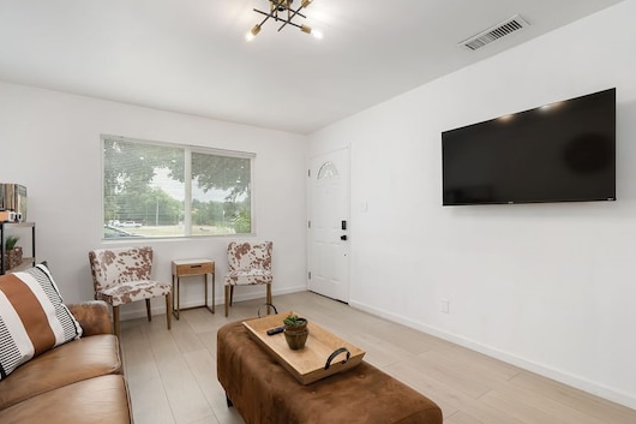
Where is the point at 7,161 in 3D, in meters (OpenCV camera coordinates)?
(-3.01, -0.48, 3.06)

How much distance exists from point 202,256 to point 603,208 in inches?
157

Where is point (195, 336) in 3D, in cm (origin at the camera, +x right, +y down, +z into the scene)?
(-119, 122, 296)

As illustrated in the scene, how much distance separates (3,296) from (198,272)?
222 centimetres

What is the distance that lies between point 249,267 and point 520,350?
121 inches

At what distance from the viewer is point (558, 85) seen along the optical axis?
220 cm

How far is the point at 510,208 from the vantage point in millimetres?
2447

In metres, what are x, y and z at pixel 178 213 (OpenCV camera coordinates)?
(-1.79, 0.03, 3.98)

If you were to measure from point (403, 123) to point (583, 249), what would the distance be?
1.97 meters

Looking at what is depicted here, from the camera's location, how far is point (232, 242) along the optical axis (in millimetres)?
4193

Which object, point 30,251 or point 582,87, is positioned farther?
point 30,251

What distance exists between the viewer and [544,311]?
221cm

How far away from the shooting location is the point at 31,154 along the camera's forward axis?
10.4 ft

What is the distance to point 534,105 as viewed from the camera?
2319mm

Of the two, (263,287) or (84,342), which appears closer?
(84,342)

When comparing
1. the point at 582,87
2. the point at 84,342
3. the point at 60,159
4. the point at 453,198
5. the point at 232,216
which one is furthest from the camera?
the point at 232,216

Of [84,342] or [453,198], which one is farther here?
[453,198]

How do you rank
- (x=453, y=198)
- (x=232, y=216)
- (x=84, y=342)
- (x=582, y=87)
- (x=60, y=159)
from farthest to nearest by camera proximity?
(x=232, y=216) > (x=60, y=159) > (x=453, y=198) > (x=582, y=87) > (x=84, y=342)

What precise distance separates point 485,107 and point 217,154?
3.24 metres

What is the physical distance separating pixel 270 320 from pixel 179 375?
92cm

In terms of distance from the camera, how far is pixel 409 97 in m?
3.26

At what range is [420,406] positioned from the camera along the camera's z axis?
1.14 m

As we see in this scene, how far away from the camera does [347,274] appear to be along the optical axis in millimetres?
4030
